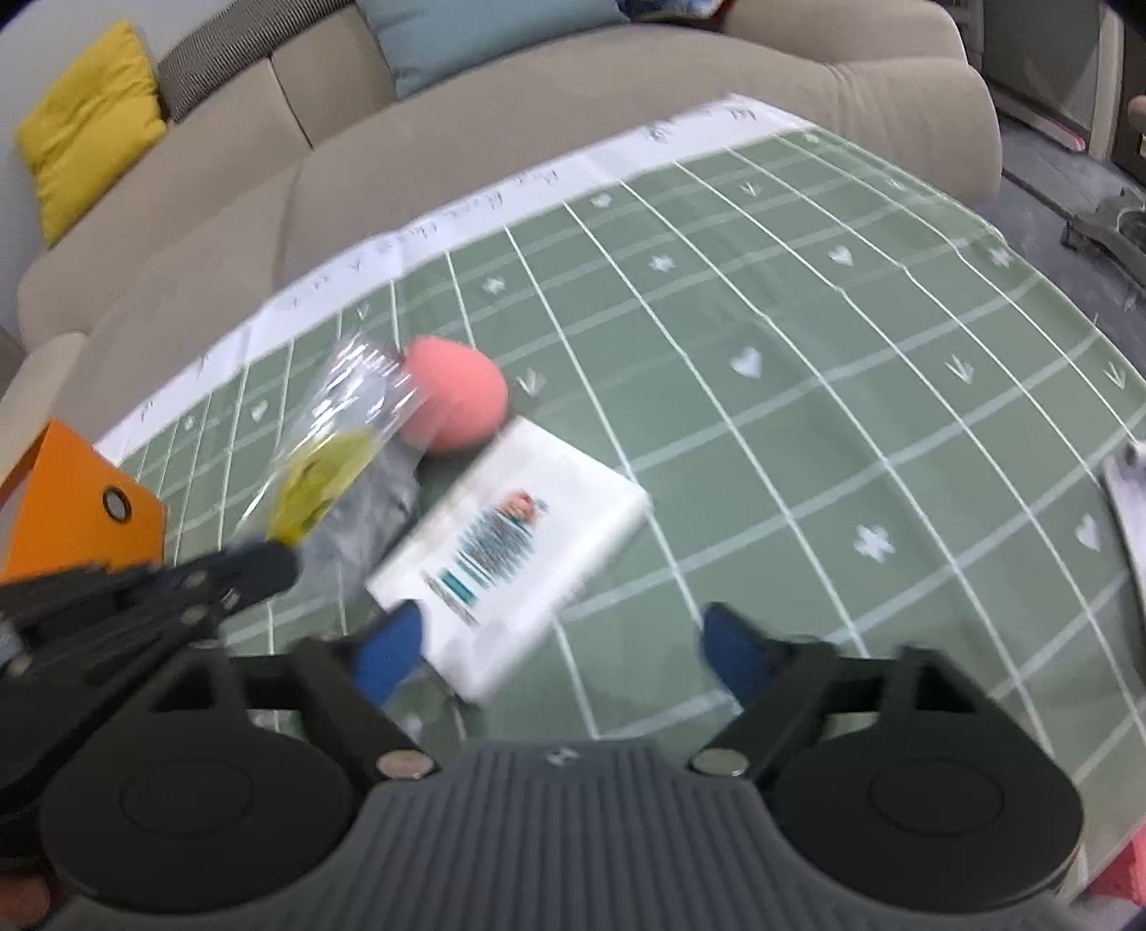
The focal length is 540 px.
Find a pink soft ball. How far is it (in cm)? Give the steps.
Location: (467, 405)
Endpoints: (455, 343), (456, 451)
Size in the image = √((456 − 455)² + (451 − 343)²) = 108 px
Physical size ≈ 4.5 cm
Distance from the camera = focal length × physical size ÷ size in the image = 540 × 4.5 ÷ 108 = 22.5 cm
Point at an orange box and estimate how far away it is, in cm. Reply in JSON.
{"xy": [109, 518], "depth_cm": 23.9}
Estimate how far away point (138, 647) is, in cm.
8.3
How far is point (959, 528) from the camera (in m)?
0.156
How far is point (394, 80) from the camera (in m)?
0.696
